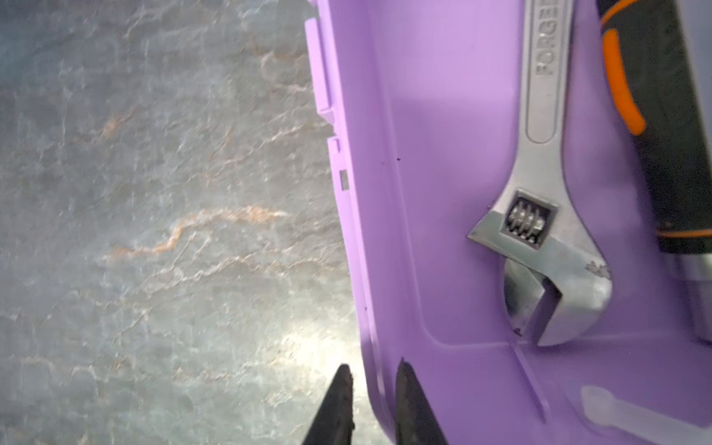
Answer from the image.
Operator: Quick one: depth of the point at (216, 359)?
Robot: 20.5 centimetres
Operator: Which sits closer to the camera, the point at (95, 420) or the wrench located at (537, 223), in this frame?
Robot: the wrench located at (537, 223)
Operator: Work out how far the point at (210, 191) is from the camera's viewpoint.
Robot: 21.0 centimetres
